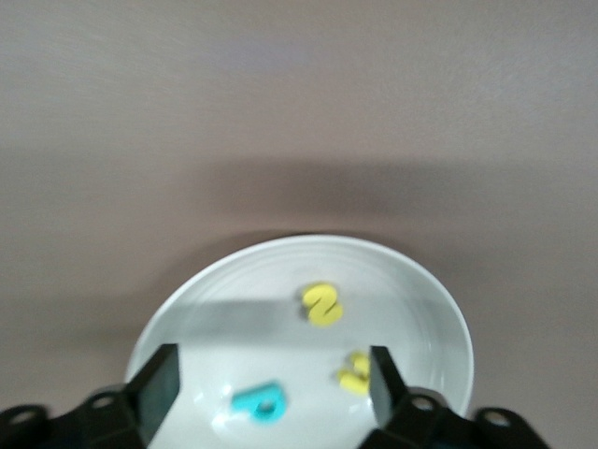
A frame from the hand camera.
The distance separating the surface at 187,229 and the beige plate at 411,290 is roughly 0.134 metres.
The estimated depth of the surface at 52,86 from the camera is 0.176 metres.
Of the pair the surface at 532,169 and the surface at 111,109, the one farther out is the surface at 532,169.
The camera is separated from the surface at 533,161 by 0.216 metres.
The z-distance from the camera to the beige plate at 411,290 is 0.213 metres.
